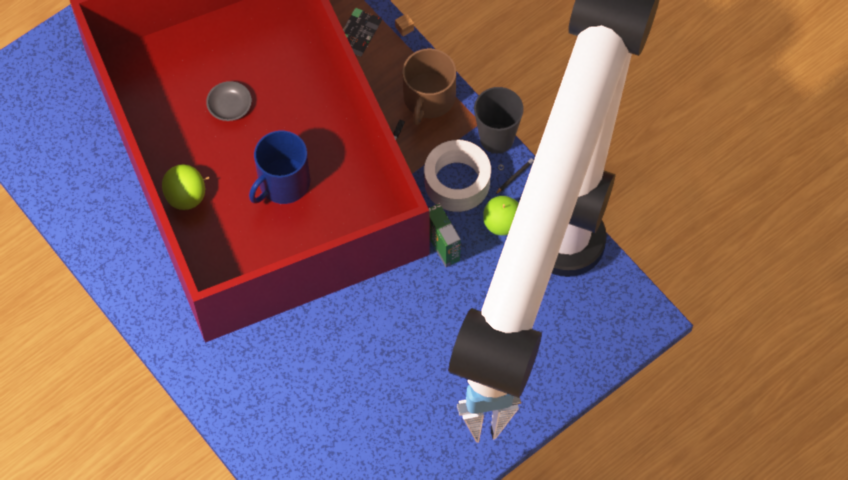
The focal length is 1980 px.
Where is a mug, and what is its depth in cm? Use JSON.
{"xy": [429, 84], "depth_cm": 343.2}
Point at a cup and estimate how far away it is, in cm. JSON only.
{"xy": [498, 118], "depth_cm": 338.3}
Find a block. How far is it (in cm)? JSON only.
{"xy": [404, 25], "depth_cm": 346.0}
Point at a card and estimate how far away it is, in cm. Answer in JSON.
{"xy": [361, 30], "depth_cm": 348.3}
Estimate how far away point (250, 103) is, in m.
3.400
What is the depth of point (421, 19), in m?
4.498
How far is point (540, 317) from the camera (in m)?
3.249
